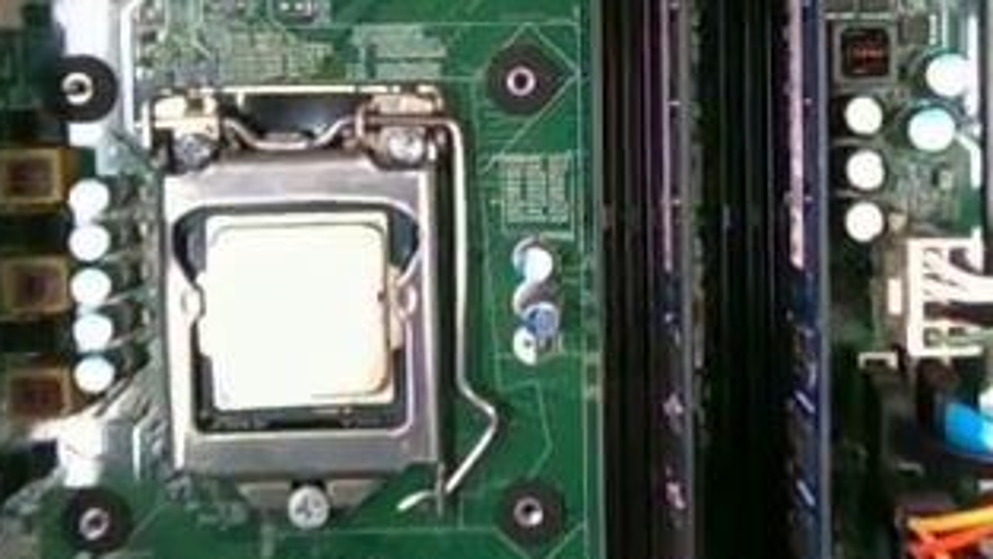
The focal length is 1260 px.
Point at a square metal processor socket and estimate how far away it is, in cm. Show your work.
Position in the image: (299, 284)
Edges: (295, 214), (295, 408)
Size in the image = 408 - 214 = 194 px
True size ~ 3.3 cm
Depth = focal length * true size / size in the image = 1260 * 3.3 / 194 = 21.4 cm
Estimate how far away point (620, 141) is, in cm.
21.6
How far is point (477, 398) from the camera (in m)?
0.216
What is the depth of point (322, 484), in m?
0.216
